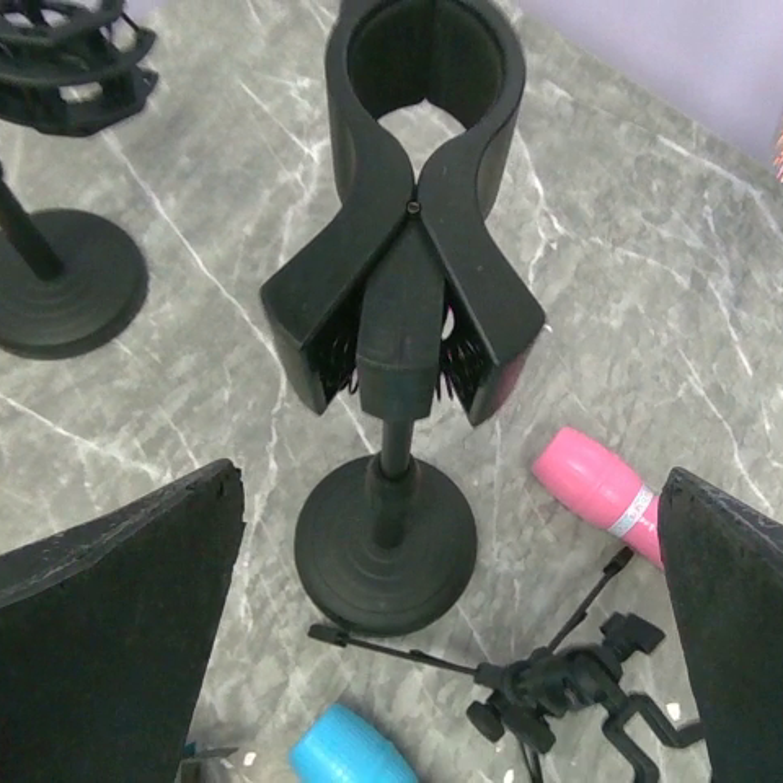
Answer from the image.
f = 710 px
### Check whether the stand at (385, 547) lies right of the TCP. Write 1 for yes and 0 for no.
0

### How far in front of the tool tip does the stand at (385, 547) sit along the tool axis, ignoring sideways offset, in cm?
11.0 cm.

